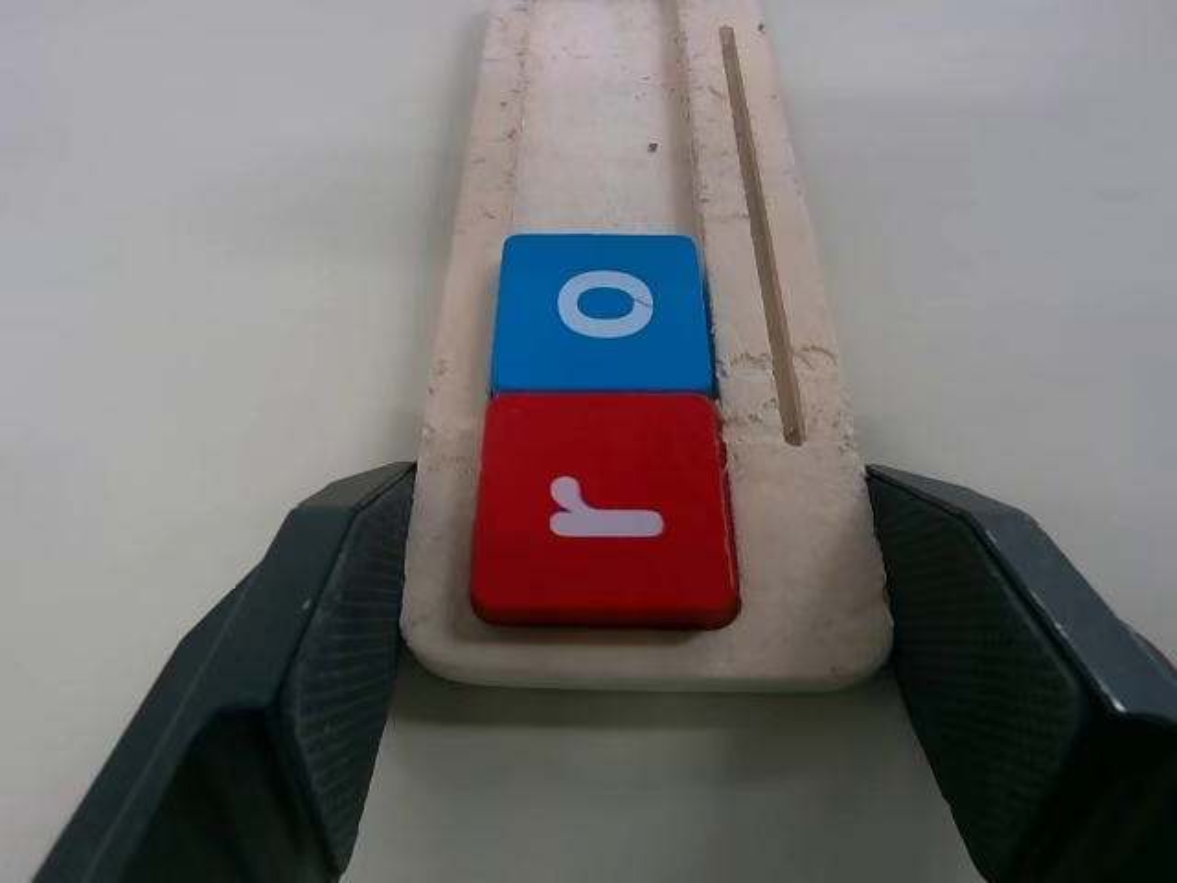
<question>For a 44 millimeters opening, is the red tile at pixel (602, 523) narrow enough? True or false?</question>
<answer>True.</answer>
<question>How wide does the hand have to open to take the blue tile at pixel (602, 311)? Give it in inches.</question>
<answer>About 1.2 inches.</answer>
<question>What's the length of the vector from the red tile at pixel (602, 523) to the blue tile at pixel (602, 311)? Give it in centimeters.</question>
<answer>About 3.4 centimeters.</answer>
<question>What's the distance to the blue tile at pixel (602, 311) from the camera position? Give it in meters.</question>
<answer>About 0.104 meters.</answer>
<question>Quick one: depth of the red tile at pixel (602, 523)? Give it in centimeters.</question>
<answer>About 8.6 centimeters.</answer>
